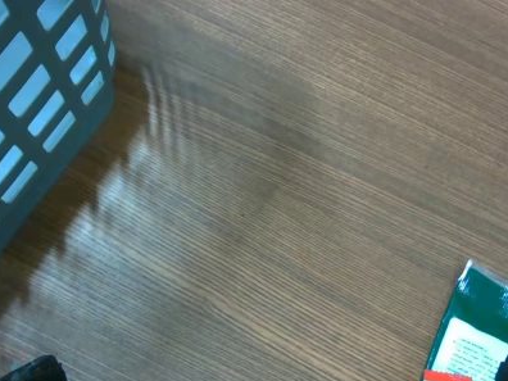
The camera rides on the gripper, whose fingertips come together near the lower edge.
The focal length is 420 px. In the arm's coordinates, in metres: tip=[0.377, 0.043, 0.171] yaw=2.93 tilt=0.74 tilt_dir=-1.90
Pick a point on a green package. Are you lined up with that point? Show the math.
Green package: at (498, 322)
Where the gripper would land if lowered straight down: (252, 361)
Error right in the image ≈ 0.172 m
Error up in the image ≈ 0.027 m
Image right, in the arm's axes = (cos(yaw), sin(yaw)) = (cos(2.93), sin(2.93)) = (-0.978, 0.210)
Image up, in the arm's axes = (-sin(yaw), cos(yaw)) = (-0.210, -0.978)
Move = error right × image right + error up × image up = 0.172 × (-0.978, 0.210) + 0.027 × (-0.210, -0.978) = (-0.174, 0.010) m
Target = tip + move = (0.377, 0.043) + (-0.174, 0.010) = (0.203, 0.053) m
Distance to move = √((-0.174)² + 0.010²) = 0.174 m
Lined up (within 0.02 m)? 0.174 ≥ 0.02, so no
